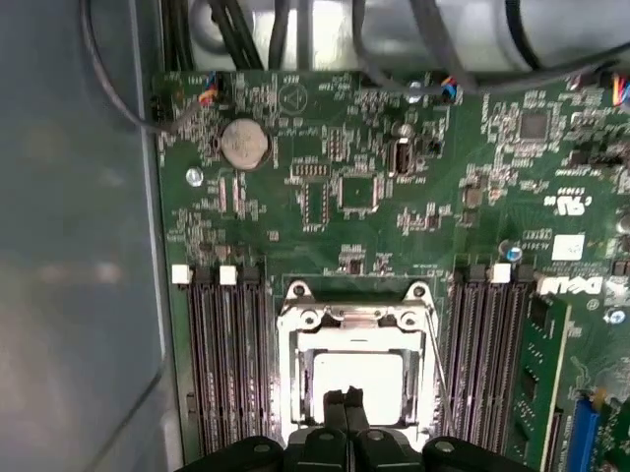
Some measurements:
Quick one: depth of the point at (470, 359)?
0.186 meters.
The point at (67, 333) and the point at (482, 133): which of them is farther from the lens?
The point at (482, 133).
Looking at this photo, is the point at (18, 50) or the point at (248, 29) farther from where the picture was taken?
The point at (248, 29).
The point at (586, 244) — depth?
0.174 meters.
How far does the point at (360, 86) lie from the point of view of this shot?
0.161 meters.
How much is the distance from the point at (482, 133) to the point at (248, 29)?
0.110 meters.
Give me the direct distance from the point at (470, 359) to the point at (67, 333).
0.167 meters.
